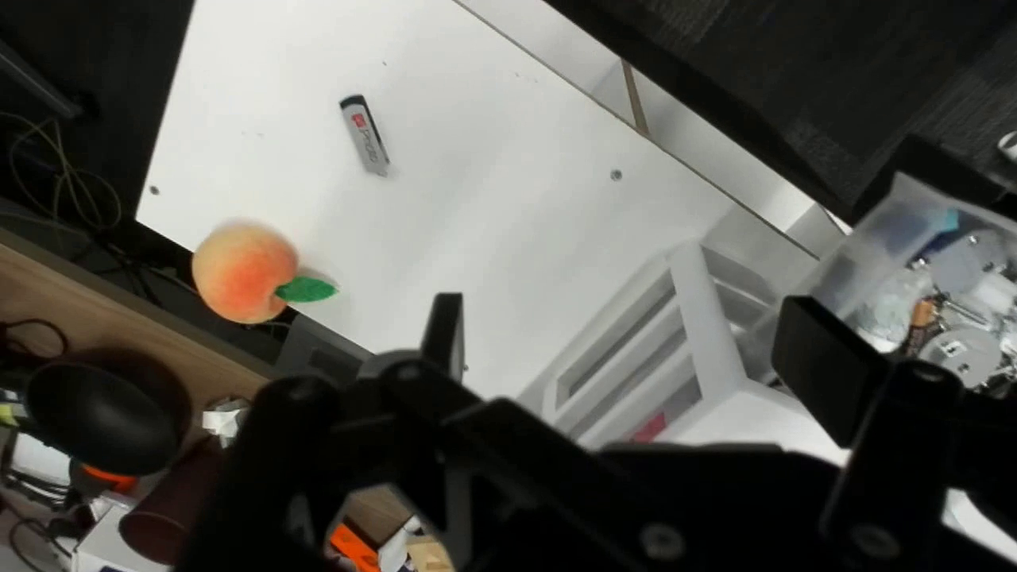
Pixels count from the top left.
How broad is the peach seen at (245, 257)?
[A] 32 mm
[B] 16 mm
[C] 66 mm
C
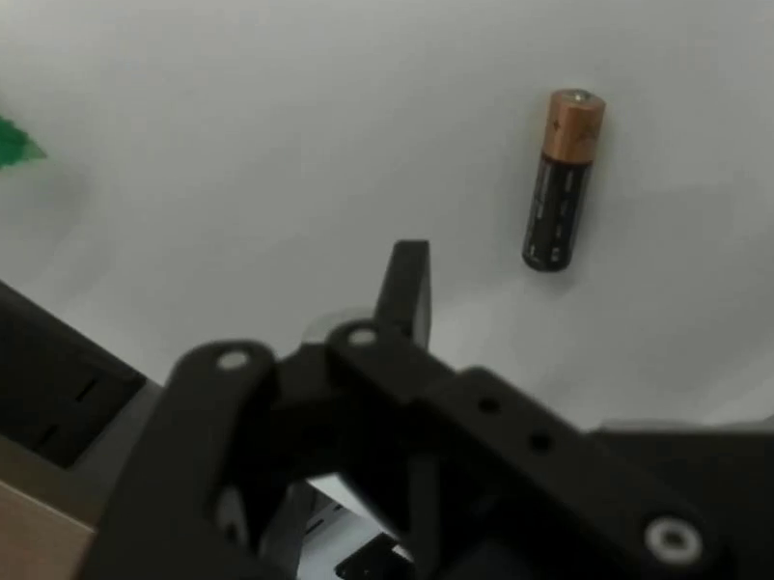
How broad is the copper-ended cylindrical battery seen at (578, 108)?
13 mm
